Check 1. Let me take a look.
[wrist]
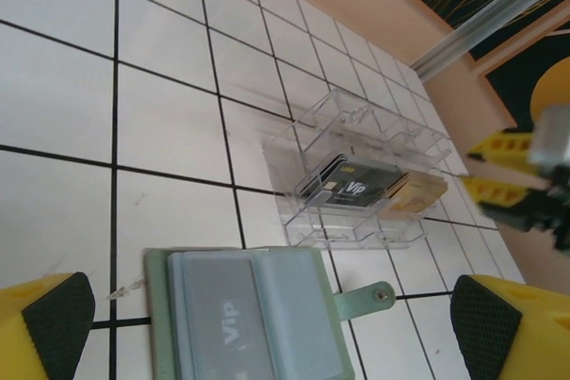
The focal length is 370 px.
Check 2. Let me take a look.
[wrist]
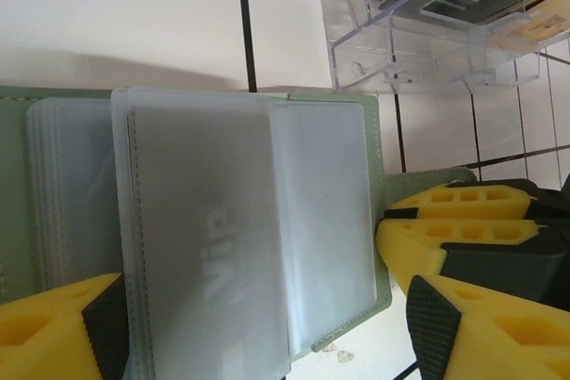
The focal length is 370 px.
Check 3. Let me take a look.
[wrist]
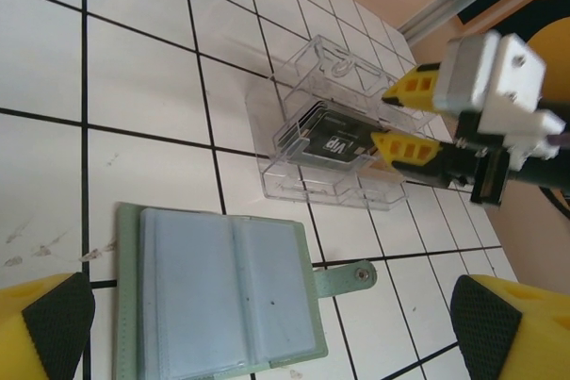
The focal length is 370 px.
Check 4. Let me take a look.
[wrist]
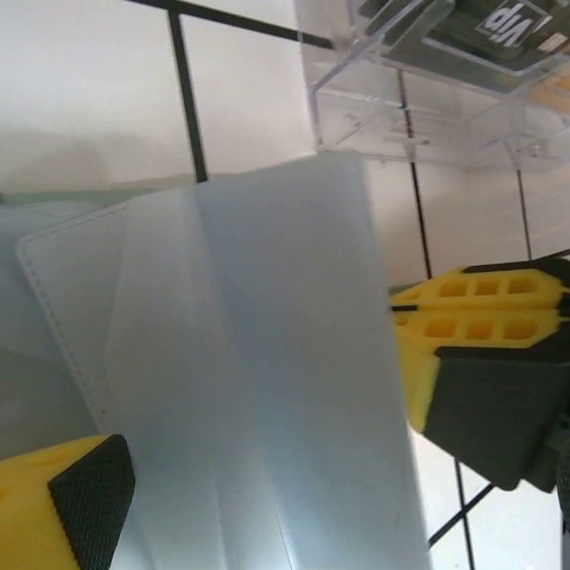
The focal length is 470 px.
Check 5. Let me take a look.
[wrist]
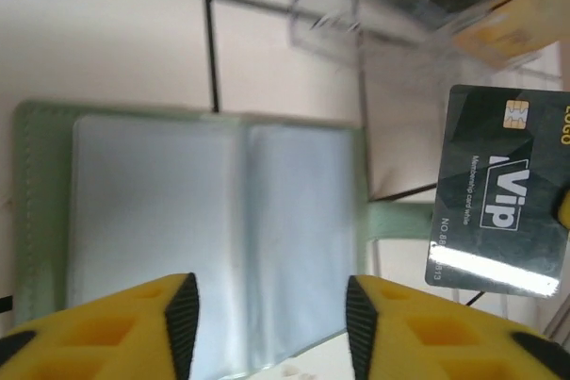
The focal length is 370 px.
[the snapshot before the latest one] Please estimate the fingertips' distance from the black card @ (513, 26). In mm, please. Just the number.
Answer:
153
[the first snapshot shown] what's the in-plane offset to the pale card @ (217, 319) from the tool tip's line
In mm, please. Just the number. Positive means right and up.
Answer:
-33, -122
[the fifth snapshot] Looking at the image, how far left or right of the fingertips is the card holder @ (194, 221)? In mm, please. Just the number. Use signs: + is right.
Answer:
-26
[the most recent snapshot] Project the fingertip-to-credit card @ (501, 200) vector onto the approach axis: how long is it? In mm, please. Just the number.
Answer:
60
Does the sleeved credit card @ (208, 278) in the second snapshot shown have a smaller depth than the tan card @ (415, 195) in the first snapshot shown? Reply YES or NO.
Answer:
YES
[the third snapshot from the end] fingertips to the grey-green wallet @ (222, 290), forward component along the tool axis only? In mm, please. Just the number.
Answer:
105
